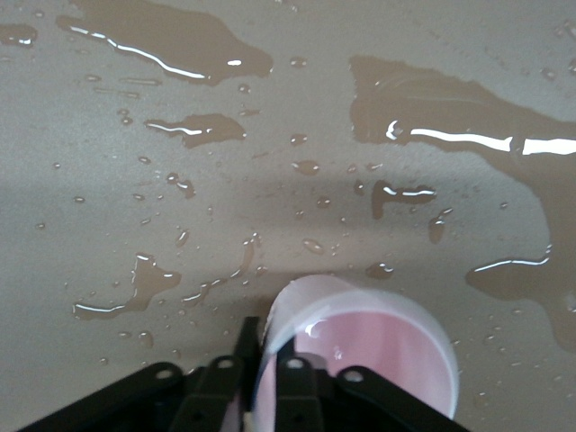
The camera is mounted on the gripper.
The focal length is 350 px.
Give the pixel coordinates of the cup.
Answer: <378, 355>
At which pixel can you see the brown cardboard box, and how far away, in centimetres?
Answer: I can't see the brown cardboard box here.
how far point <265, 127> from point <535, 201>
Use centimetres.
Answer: My estimate is 17.0cm.
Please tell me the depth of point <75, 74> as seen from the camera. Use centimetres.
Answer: Depth: 18.5cm.
